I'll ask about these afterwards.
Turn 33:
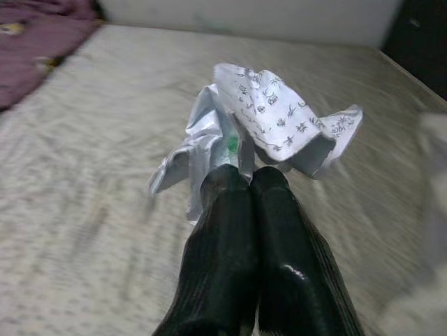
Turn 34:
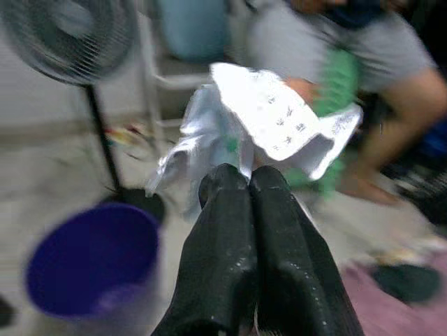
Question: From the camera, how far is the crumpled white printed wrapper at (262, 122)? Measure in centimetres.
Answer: 11.1

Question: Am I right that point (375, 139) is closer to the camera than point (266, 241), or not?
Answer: no

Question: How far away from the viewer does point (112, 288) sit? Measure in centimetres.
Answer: 84.1

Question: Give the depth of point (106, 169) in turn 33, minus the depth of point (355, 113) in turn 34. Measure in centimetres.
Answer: 42.8

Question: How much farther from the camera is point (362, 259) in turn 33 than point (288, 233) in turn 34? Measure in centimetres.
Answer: 39.5

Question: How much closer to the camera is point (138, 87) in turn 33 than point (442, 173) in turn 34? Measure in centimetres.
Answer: 16.0

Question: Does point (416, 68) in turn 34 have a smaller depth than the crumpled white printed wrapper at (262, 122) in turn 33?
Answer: no

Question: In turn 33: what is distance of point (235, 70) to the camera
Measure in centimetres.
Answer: 12.8

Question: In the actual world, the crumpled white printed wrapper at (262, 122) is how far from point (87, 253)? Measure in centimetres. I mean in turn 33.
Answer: 40.5

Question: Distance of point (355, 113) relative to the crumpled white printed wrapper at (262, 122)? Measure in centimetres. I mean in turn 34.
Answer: 4.8

